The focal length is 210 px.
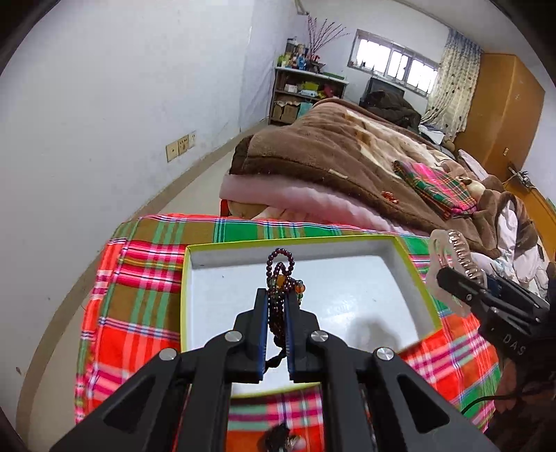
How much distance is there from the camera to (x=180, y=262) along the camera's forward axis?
233 mm

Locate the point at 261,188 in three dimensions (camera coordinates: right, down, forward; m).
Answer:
(-0.026, -0.100, 0.416)

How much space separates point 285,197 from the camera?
407 mm

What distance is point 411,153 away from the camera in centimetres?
82.9

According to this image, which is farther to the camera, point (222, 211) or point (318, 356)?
point (222, 211)

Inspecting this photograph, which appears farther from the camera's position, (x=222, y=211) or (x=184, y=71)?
(x=184, y=71)

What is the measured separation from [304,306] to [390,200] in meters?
0.39

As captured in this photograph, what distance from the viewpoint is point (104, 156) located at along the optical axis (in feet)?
1.80

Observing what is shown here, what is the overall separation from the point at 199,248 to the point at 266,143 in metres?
0.30

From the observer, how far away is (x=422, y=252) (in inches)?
12.15

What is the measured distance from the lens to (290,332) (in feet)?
0.26

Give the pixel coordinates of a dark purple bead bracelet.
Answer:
(280, 275)

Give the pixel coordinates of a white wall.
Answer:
[104, 104]

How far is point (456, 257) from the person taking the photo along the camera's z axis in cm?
13.3

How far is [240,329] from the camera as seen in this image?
83 millimetres

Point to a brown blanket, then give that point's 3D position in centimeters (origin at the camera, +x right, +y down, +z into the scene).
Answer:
(347,153), at (19.0, -22.3, 50.3)

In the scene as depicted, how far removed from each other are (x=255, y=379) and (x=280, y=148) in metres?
0.43

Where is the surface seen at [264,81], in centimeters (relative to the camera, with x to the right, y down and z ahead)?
(-9.1, -141.3, 153.4)

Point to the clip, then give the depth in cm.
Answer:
(455, 253), 13.5 cm

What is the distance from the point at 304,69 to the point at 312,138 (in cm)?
186.1

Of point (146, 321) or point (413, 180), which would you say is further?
point (413, 180)
